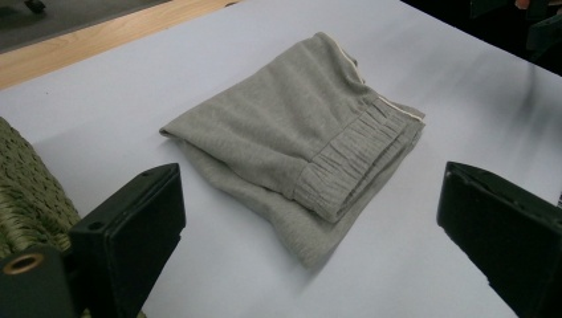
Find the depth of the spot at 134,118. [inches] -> 11.7in
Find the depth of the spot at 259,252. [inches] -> 9.1in
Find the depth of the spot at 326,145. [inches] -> 10.3in
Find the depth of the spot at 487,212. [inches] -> 2.8in
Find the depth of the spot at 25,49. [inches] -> 14.5in
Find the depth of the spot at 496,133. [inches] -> 13.9in
